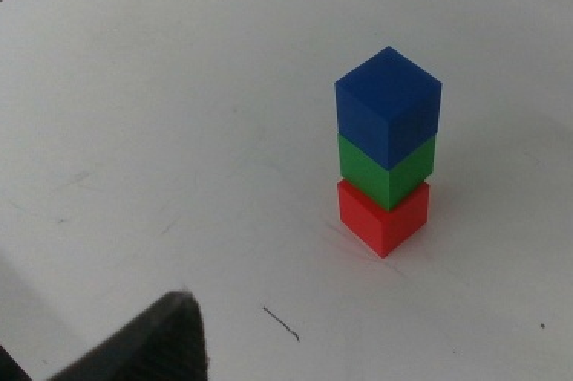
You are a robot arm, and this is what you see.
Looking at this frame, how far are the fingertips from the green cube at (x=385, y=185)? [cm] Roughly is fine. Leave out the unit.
36
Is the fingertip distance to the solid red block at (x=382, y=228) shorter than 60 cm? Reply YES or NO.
YES
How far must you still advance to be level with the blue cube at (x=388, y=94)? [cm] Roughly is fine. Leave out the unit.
32
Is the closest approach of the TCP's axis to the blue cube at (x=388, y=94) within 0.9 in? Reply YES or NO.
NO
